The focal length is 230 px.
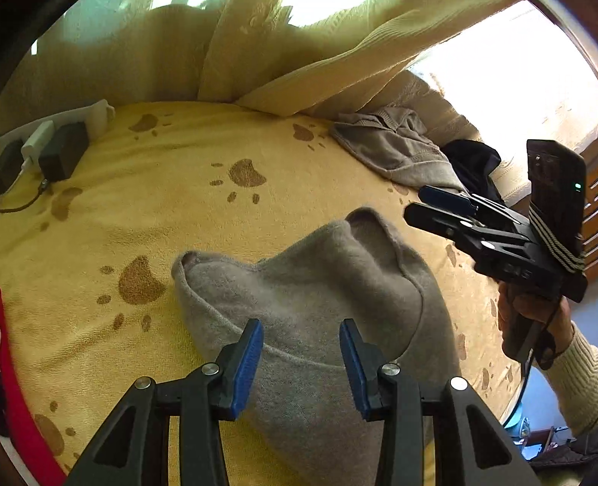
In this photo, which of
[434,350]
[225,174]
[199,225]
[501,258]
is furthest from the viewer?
[225,174]

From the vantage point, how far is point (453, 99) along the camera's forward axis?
354mm

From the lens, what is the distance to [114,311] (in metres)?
0.135

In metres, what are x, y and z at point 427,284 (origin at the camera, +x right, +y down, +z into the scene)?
(0.114, 0.035, 0.183)

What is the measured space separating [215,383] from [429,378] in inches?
6.32

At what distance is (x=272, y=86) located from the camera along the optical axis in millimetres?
261

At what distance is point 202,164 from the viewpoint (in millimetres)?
230

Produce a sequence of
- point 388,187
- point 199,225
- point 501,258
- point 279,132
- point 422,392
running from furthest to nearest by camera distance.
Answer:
point 388,187 → point 279,132 → point 199,225 → point 501,258 → point 422,392

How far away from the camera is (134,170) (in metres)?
0.194

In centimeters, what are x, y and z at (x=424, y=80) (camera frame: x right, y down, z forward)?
(23.2, -31.4, 31.5)

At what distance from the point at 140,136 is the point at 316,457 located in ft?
1.170

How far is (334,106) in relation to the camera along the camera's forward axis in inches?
13.50

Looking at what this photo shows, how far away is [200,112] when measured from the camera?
268mm

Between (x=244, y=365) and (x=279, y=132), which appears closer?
(x=244, y=365)

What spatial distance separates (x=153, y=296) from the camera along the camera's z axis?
0.506 ft

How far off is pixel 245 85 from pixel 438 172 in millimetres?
364

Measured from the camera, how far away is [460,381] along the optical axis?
0.057 metres

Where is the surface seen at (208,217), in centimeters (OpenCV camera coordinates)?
(-8.4, -2.5, 20.5)

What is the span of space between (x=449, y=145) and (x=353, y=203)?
43.5 centimetres

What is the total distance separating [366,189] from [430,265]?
5.69 inches

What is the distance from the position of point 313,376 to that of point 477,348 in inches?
12.98

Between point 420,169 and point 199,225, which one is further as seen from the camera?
point 420,169

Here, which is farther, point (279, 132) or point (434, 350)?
point (279, 132)
